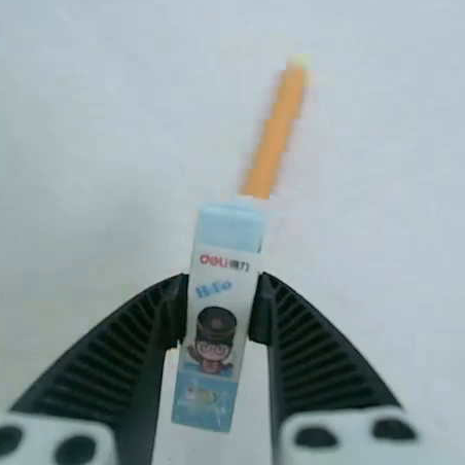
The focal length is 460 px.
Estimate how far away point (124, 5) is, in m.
0.194
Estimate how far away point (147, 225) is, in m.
0.206
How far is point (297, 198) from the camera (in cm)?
19.8
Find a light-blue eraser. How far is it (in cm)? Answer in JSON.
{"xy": [217, 320], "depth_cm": 13.0}
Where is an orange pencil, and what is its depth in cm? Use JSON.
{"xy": [274, 126], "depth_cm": 19.3}
